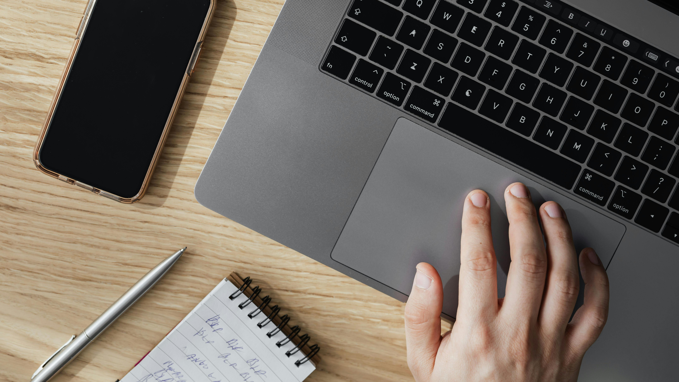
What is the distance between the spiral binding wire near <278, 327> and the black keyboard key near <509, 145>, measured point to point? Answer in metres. 0.189 m.
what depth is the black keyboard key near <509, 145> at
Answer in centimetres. 27.7 cm.
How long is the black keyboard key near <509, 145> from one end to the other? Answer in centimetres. 8.9 cm.
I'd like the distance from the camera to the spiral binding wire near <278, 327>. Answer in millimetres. 305 mm.
